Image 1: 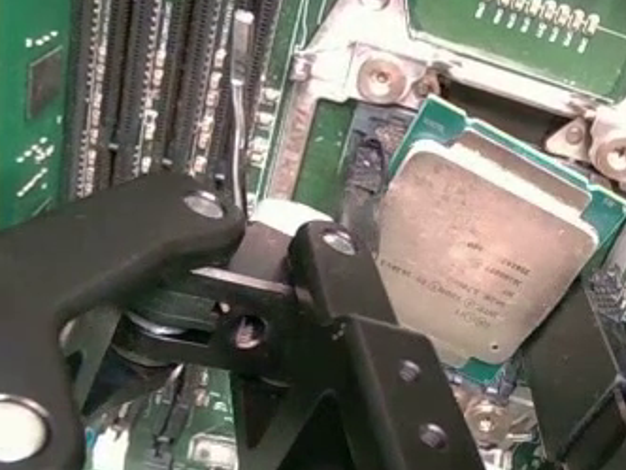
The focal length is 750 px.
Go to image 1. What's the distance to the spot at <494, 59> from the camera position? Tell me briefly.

Looks like 13.4 centimetres.

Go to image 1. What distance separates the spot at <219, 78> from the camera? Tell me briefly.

Looks like 14.2 centimetres.

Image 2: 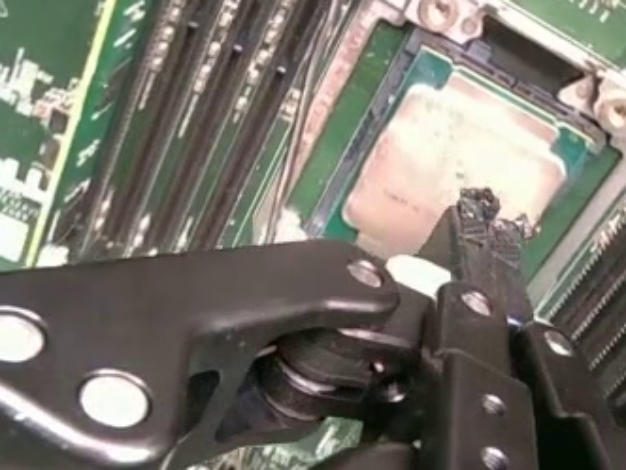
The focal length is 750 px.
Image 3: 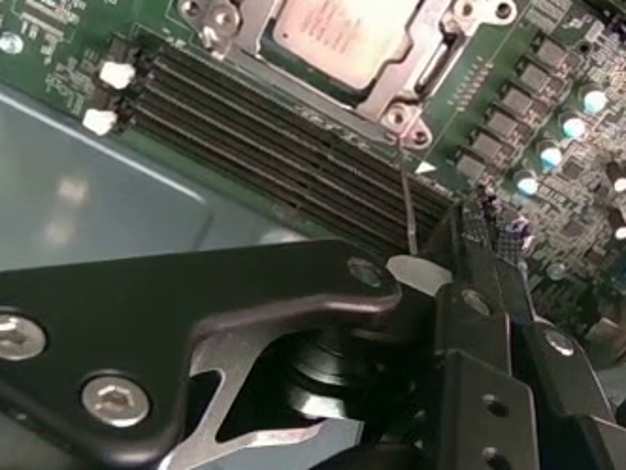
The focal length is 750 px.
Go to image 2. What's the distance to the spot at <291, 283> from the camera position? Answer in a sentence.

The spot at <291, 283> sits about 10.4 centimetres away.

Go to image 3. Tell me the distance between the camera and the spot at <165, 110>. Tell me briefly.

About 29.5 centimetres from the camera.

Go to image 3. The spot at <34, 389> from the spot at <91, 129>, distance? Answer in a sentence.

My estimate is 22.5 centimetres.

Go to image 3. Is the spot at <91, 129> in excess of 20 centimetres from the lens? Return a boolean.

True

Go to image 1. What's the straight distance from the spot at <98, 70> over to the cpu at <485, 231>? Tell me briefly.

Approximately 7.5 centimetres.

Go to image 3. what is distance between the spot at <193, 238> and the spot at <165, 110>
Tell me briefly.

Straight line: 5.0 centimetres.

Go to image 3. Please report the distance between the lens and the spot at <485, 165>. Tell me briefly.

About 28.4 centimetres from the camera.

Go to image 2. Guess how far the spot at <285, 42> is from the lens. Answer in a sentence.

Its depth is about 16.9 centimetres.

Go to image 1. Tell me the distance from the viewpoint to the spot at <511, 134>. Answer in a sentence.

Its depth is about 13.9 centimetres.

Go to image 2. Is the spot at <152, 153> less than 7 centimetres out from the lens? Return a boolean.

False

